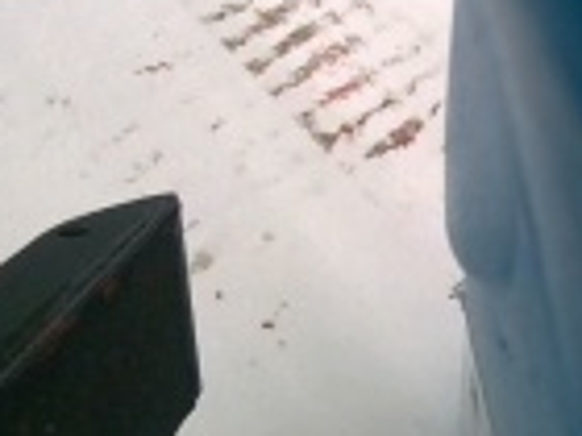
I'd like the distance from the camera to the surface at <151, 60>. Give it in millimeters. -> 250 mm
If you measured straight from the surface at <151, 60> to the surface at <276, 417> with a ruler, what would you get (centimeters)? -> 10.9 cm
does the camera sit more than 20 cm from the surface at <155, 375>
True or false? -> False
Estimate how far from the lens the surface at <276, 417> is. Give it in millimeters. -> 185 mm
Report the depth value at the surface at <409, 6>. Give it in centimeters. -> 25.1 cm
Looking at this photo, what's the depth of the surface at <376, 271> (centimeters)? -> 20.1 cm
